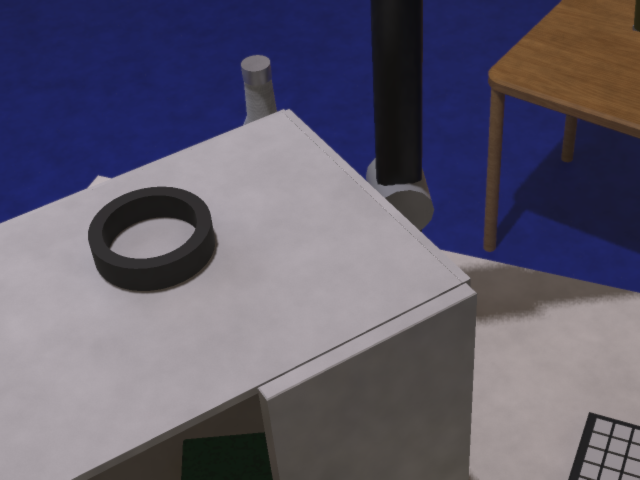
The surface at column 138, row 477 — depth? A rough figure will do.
1052 mm
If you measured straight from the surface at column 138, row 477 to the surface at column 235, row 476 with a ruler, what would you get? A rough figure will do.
108 mm
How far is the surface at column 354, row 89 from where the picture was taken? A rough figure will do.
2854 mm
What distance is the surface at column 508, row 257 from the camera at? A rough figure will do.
2325 mm
